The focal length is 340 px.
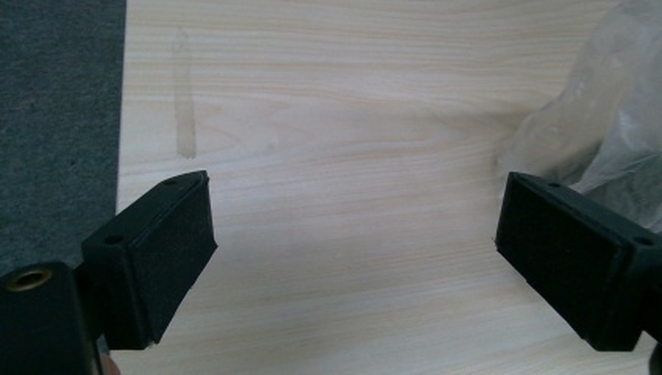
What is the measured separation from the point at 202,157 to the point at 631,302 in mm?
173

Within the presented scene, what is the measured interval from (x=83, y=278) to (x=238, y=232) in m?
0.10

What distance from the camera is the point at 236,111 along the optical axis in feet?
0.63

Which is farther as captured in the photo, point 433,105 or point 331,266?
point 433,105

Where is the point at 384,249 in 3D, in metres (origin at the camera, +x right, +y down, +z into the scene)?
(0.028, 0.032, 0.179)

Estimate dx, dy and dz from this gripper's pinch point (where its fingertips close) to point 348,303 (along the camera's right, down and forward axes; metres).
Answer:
(-0.001, 0.049, 0.051)

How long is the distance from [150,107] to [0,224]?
0.72 m

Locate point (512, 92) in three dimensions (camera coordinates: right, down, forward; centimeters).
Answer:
(13.2, -6.9, 24.6)

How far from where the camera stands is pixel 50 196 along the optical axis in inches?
26.96

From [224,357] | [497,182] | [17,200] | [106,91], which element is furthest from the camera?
[106,91]

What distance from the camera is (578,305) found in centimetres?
7.3

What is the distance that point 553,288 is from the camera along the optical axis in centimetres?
8.0

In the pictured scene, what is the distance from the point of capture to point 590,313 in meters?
0.07

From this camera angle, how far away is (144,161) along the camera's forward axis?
17.1 cm

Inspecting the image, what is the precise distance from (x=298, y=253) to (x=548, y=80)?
0.24 metres

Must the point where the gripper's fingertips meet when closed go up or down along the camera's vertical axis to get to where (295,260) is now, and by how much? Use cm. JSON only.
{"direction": "down", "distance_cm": 2.8}

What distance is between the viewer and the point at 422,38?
0.813 feet

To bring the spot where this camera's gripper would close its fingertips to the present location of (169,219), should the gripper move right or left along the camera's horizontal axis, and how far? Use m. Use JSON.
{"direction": "left", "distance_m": 0.046}

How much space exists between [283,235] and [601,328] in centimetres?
13.0

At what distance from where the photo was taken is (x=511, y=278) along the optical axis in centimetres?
18.8

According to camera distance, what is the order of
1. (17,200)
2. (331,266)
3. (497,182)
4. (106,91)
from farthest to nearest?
1. (106,91)
2. (17,200)
3. (497,182)
4. (331,266)

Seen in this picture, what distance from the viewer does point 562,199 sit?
81 millimetres

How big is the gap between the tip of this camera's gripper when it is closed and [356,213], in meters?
0.07

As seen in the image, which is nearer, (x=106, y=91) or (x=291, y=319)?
(x=291, y=319)

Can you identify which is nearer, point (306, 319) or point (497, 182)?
point (306, 319)

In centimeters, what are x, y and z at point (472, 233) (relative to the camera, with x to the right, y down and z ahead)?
(8.1, 2.6, 19.3)

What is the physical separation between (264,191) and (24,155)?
0.80 m
